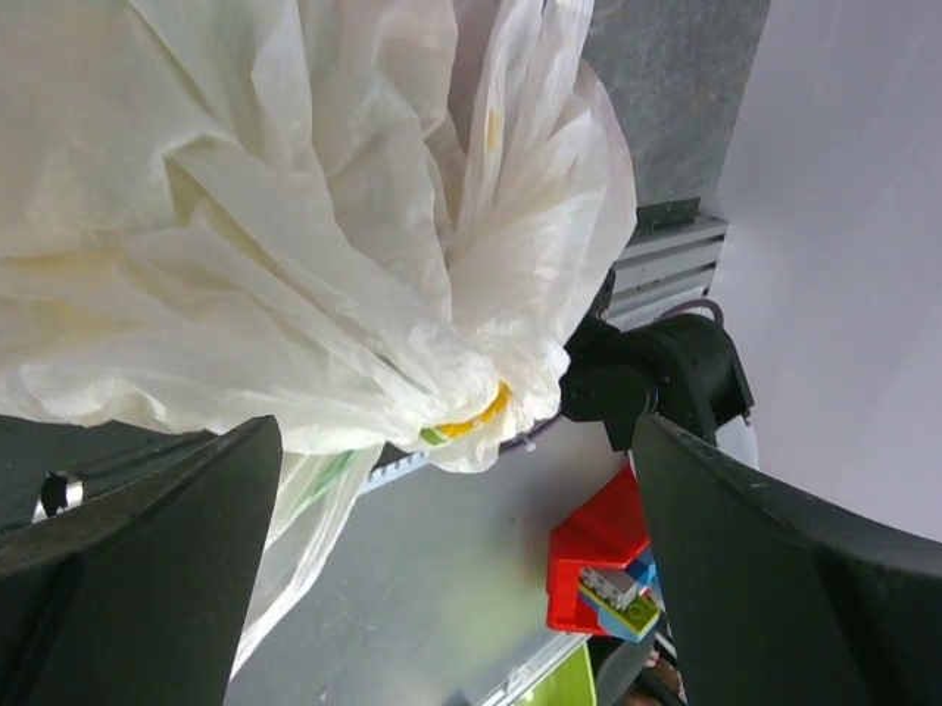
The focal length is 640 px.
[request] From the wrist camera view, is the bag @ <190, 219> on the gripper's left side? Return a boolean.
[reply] True
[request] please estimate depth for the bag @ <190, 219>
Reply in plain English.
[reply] It's 0.153 m away.
